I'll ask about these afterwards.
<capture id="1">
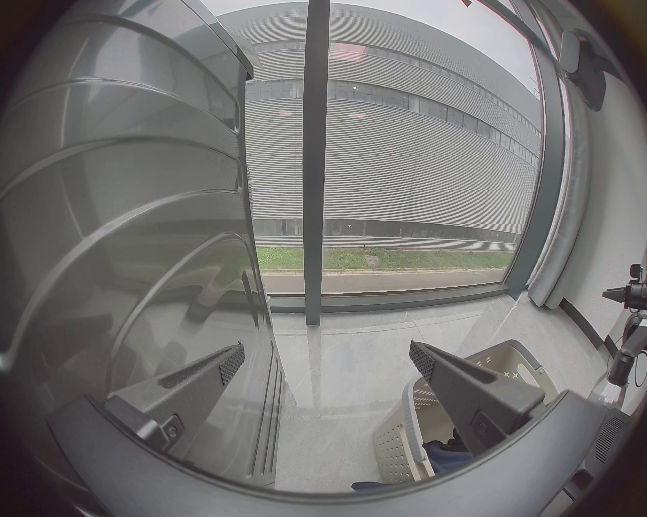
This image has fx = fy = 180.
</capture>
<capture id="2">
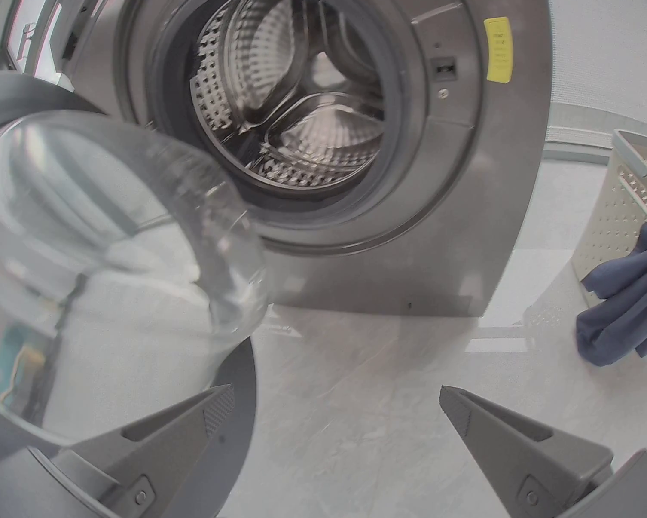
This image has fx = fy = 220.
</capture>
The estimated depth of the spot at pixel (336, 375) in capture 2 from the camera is 472 mm.
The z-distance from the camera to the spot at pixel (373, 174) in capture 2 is 243 mm.
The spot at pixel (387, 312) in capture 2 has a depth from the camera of 501 mm.
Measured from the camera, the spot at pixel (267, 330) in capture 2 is 624 mm away.
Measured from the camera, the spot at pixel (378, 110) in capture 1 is 525 mm away.
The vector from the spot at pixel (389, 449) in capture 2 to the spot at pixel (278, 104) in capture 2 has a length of 782 mm.
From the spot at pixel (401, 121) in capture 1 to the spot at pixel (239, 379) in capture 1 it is 898 mm.
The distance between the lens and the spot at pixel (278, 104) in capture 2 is 471 mm.
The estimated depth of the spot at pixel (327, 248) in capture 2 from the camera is 377 mm.
